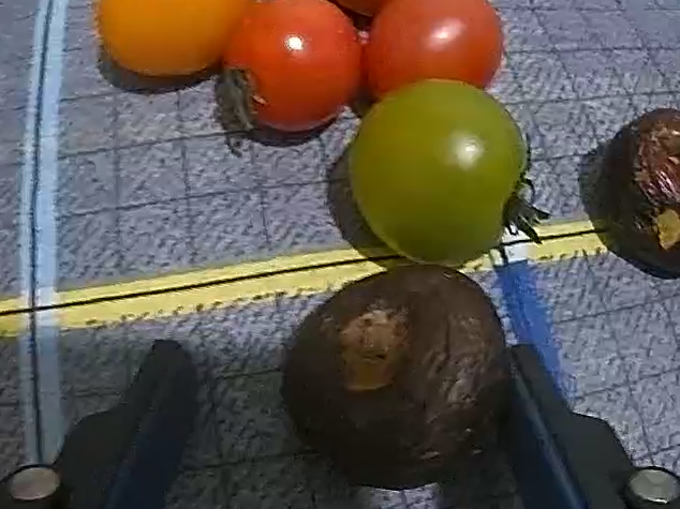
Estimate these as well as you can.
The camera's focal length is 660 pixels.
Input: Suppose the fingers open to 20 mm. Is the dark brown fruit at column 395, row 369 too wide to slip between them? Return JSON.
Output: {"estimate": true}
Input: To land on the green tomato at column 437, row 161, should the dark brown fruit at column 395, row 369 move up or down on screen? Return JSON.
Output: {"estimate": "up"}
